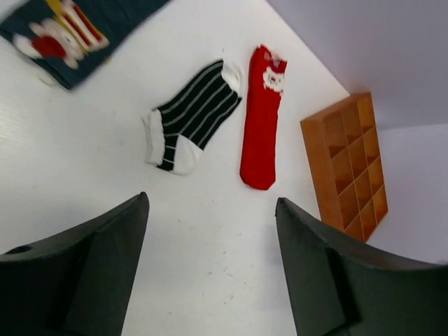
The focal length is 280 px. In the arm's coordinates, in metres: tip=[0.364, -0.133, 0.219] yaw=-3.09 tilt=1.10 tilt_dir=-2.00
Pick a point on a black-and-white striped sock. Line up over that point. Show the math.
Black-and-white striped sock: at (179, 127)
Spot straight below the gripper: (91, 188)
Error right in the image ≈ 0.104 m
Error up in the image ≈ 0.081 m
Image right, in the arm's axes = (cos(yaw), sin(yaw)) = (cos(-3.09), sin(-3.09)) = (-0.999, -0.052)
Image up, in the arm's axes = (-sin(yaw), cos(yaw)) = (0.052, -0.999)
Move = error right × image right + error up × image up = 0.104 × (-0.999, -0.052) + 0.081 × (0.052, -0.999) = (-0.100, -0.086) m
Target = tip + move = (0.364, -0.133) + (-0.100, -0.086) = (0.264, -0.219) m
Length of the move = √((-0.100)² + (-0.086)²) = 0.132 m
Lined up already (within 0.02 m)? 0.132 ≥ 0.02, so no
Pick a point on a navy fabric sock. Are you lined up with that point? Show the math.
Navy fabric sock: at (68, 36)
Spot straight below the gripper: (91, 188)
Error right in the image ≈ -0.032 m
Error up in the image ≈ 0.157 m
Image right, in the arm's axes = (cos(yaw), sin(yaw)) = (cos(-3.09), sin(-3.09)) = (-0.999, -0.052)
Image up, in the arm's axes = (-sin(yaw), cos(yaw)) = (0.052, -0.999)
Move = error right × image right + error up × image up = -0.032 × (-0.999, -0.052) + 0.157 × (0.052, -0.999) = (0.040, -0.155) m
Target = tip + move = (0.364, -0.133) + (0.040, -0.155) = (0.404, -0.288) m
Length of the move = √(0.040² + (-0.155)²) = 0.160 m
Lined up (within 0.02 m)? 0.160 ≥ 0.02, so no
